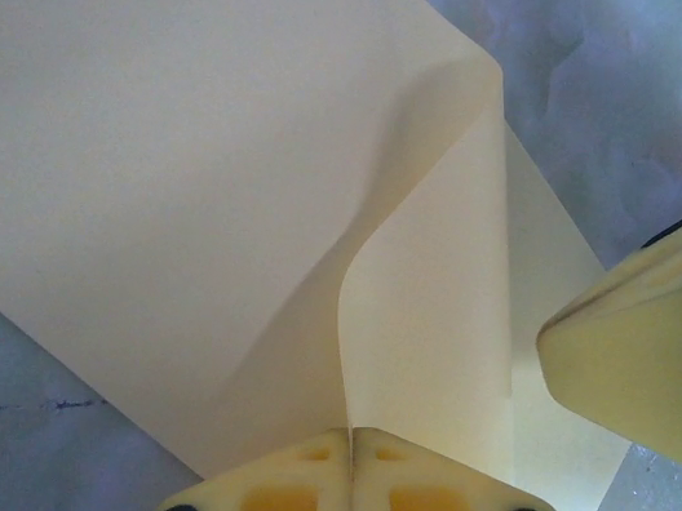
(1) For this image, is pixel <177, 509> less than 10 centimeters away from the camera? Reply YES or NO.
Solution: YES
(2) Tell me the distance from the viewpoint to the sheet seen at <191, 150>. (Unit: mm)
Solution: 86
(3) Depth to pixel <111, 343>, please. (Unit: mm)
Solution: 79
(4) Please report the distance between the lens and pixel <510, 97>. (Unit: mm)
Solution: 121
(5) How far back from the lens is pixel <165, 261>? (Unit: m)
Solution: 0.083
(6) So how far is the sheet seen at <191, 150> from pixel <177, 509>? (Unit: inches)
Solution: 2.2
